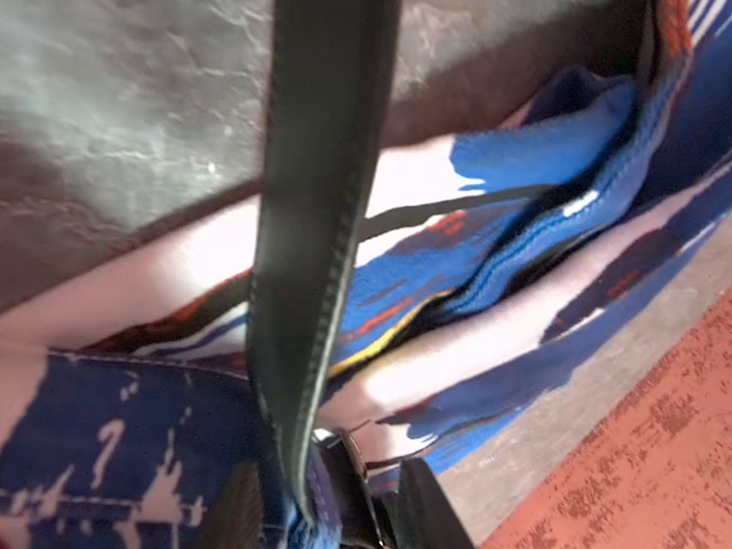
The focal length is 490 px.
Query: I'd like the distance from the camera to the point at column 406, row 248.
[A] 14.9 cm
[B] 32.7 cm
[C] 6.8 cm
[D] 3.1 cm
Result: A
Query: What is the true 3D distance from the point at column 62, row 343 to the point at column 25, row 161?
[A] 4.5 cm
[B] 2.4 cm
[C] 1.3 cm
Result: A
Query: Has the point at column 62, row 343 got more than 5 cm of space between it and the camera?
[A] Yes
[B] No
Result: A
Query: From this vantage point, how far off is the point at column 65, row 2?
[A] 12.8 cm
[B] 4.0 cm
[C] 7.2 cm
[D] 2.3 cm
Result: C
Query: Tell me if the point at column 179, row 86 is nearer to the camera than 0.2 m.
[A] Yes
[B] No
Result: A
